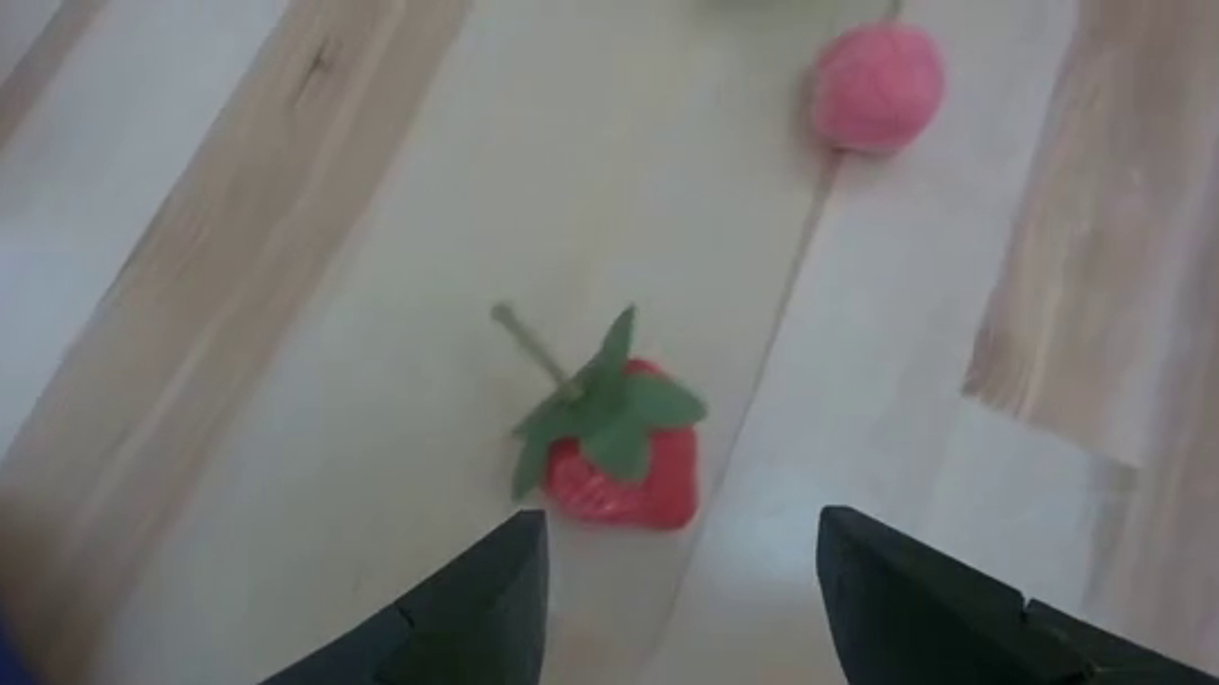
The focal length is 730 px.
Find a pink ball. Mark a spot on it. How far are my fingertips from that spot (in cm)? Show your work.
Where the fingertips would meet: at (685, 534), depth ≈ 10.9 cm
Pink ball: at (877, 86), depth ≈ 15.7 cm
Ahead = object depth − fingertip depth = 15.7 − 10.9 = 4.8 cm
Right of the fingertips ≈ 4.6 cm
Down from the fingertips ≈ -8.8 cm
Straight-line distance = √(ahead² + right² + down²) = √(4.8² + 4.6² + (-8.8)²) = 11.0 cm
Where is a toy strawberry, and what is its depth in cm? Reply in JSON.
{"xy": [614, 451], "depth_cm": 12.4}
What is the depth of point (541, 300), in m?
0.160
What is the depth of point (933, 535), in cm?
15.7
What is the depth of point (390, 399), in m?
0.152
